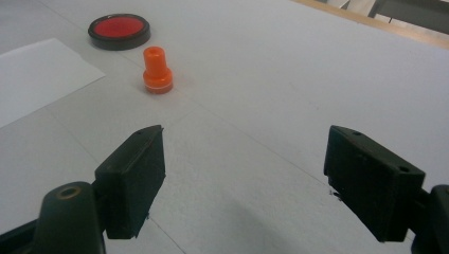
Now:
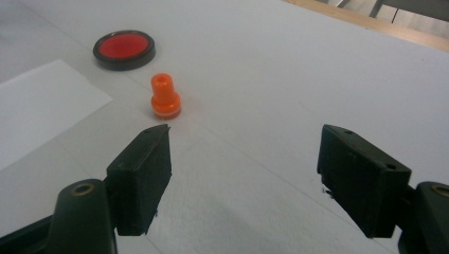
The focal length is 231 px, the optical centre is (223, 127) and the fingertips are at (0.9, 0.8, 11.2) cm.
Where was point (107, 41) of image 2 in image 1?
[103, 22]
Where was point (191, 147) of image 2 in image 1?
[181, 118]
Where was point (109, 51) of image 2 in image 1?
[104, 31]
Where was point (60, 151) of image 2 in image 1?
[51, 119]
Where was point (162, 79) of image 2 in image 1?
[154, 51]
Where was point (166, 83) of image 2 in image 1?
[158, 55]
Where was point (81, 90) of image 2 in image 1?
[74, 66]
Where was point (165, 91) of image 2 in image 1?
[157, 63]
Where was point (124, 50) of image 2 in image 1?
[119, 30]
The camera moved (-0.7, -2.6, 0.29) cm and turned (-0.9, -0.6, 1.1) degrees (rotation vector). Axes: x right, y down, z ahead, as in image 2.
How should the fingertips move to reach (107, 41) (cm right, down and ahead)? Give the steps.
Same point in image 1: (103, 22)
Lens distortion: small
With the camera's turn undone = (103, 22) rotated by (0.9, 0.6, -1.1) degrees = (103, 20)
Parallax in y = 20 - 41 = -21 px
Pixels from centre = 20 - 127 = -107 px
Depth = (focal length · move down - pixels from centre · move ahead) / parallax = (231 · (-2.6) - (-107) · 0.29) / (-21) = (-600.6 - (-31.03)) / (-21) = -569.57 / (-21) = 27.1 cm
Right of the camera ≈ -13.8 cm
Down from the camera ≈ -10.2 cm
From the fingertips = (right, down, depth) - fingertips = (-13.8, -10.2, 27.1) - (0.9, 0.8, 11.2) = (-14.7, -11.0, 15.9) cm
Between the fingers? no
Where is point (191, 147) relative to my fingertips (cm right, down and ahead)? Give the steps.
Same point in image 1: (181, 118)
Lens distortion: small
With the camera's turn undone = (181, 118) rotated by (0.9, 0.6, -1.1) degrees = (183, 115)
Parallax in y = 115 - 147 = -32 px
Pixels from centre = 115 - 127 = -12 px
Depth = (focal length · move down - pixels from centre · move ahead) / parallax = (231 · (-2.6) - (-12) · 0.29) / (-32) = (-600.6 - (-3.48)) / (-32) = -597.12 / (-32) = 18.7 cm
Right of the camera = (x - centre x) · depth / focal length = (191 - 223) · 18.7 / 231 = -2.6 cm
Down from the camera = (y - centre y) · depth / focal length = (147 - 127) · 18.7 / 231 = 1.6 cm
From the fingertips = (right, down, depth) - fingertips = (-2.6, 1.6, 18.7) - (0.9, 0.8, 11.2) = (-3.5, 0.8, 7.5) cm
Between the fingers? no
